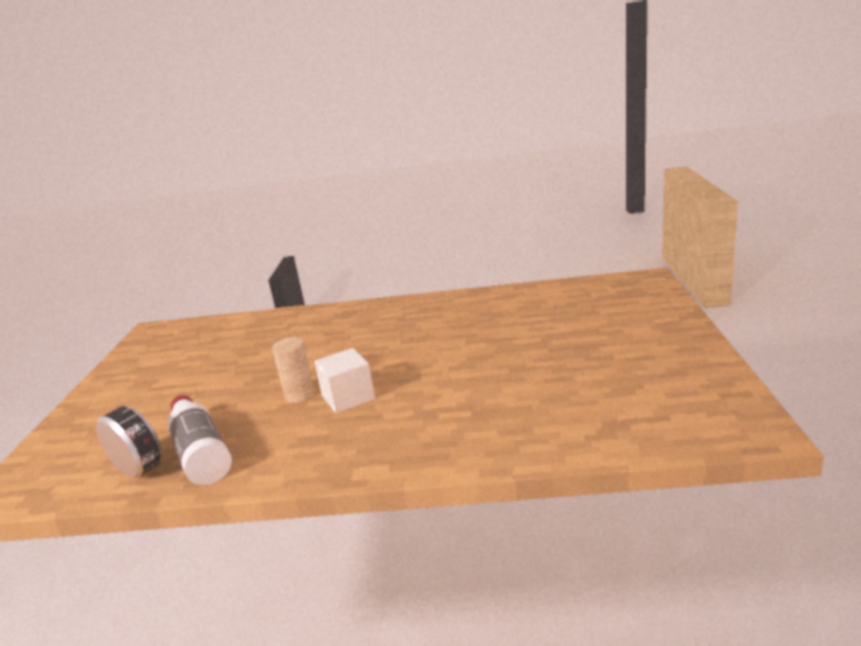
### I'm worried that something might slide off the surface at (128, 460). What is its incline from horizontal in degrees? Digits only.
89

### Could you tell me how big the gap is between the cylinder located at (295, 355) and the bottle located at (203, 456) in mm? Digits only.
103

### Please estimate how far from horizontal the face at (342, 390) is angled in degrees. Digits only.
90

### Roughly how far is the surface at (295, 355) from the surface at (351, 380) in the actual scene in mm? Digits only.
86

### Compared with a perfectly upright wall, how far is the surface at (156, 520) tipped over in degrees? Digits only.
0

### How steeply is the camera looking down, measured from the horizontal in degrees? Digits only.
25

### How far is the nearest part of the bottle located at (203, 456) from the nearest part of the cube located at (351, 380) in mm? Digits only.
146

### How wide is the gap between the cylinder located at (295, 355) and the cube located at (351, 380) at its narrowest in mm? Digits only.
14

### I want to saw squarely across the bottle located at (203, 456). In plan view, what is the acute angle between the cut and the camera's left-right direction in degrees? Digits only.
26

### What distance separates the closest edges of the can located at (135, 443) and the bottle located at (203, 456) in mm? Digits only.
15

